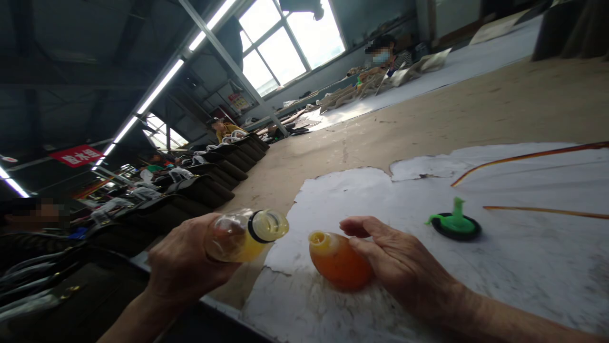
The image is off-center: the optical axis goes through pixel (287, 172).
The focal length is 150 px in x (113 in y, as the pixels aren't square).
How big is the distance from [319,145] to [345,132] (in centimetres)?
13.5

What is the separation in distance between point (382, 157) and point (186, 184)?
0.611 meters

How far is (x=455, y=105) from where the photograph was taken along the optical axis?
1.451 feet

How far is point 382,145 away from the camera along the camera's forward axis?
0.445 metres

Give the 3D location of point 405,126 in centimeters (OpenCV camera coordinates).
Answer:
(36.4, -18.8, 47.3)

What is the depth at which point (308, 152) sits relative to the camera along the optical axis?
0.651m

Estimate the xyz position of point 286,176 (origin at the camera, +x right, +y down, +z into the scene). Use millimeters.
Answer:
(-6, 21, 555)

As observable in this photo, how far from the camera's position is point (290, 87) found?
4214 millimetres

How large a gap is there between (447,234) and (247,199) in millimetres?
474

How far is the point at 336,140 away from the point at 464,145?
37.3 centimetres

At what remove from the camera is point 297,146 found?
766mm

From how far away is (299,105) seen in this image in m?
3.504

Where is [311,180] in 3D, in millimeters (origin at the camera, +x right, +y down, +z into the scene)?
(68, 35, 449)

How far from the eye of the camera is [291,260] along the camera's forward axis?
0.820 ft

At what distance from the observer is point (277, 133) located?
1.051 meters

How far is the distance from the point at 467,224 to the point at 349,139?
0.465 meters

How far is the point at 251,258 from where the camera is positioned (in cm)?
28.9
